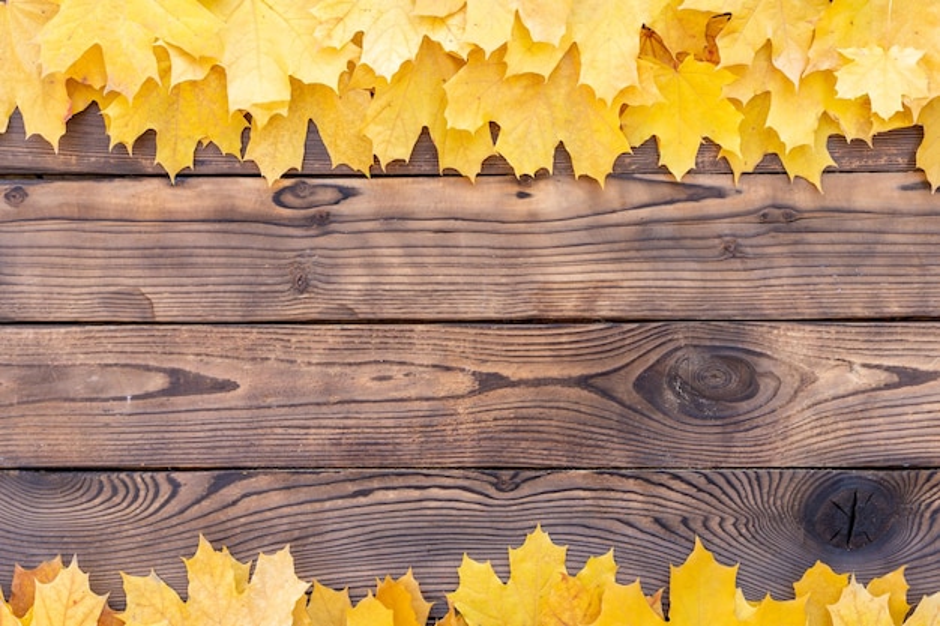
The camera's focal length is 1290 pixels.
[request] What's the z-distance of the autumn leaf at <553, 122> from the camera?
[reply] 97.1 cm
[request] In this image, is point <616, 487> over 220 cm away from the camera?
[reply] nope
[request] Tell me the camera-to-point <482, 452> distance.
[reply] 100.8 cm
